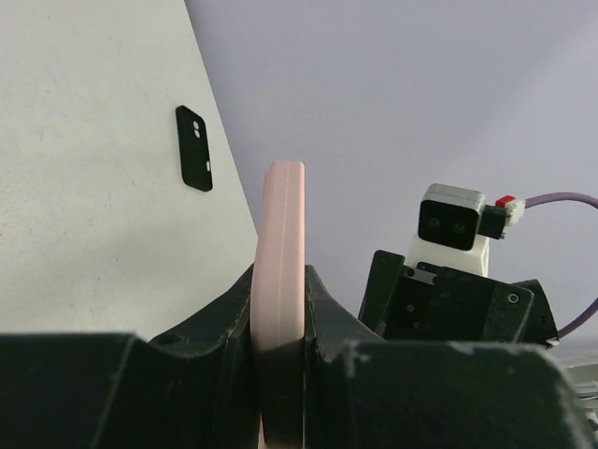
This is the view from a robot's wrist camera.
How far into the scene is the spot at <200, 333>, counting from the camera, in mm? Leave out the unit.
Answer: 78
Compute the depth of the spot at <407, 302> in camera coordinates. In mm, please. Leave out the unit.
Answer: 275
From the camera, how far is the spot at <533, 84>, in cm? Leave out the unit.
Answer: 69.1
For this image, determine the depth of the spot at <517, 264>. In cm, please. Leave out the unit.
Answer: 77.8
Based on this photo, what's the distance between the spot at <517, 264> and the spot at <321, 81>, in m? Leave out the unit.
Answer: 0.567
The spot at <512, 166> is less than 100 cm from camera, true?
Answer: Yes.
